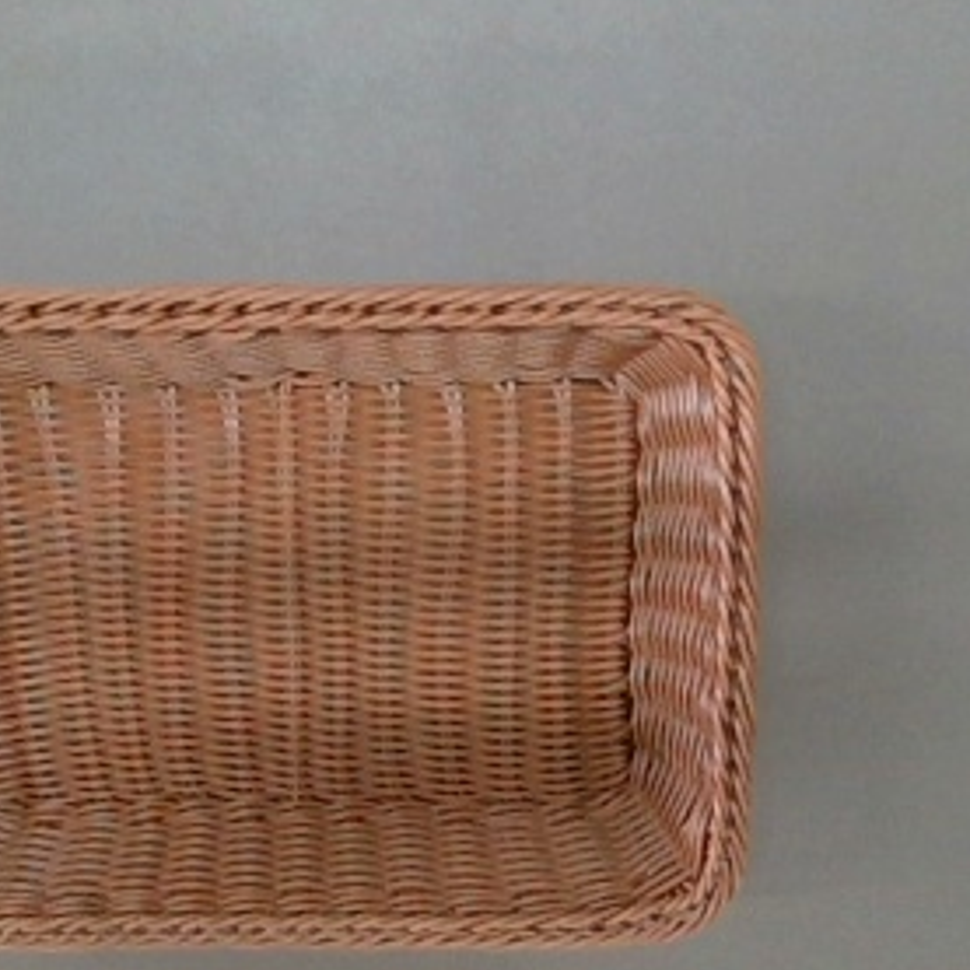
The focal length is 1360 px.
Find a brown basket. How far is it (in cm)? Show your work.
Location: (236, 614)
Edges: (262, 288), (262, 943)
Span in the image = 943 - 288 = 655 px
Physical span ≈ 24.1 cm
Distance = focal length × physical span / span in the image = 1360 × 24.1 / 655 = 50.0 cm
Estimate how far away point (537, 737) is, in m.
0.554
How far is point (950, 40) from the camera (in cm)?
50.0
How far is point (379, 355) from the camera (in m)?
0.499
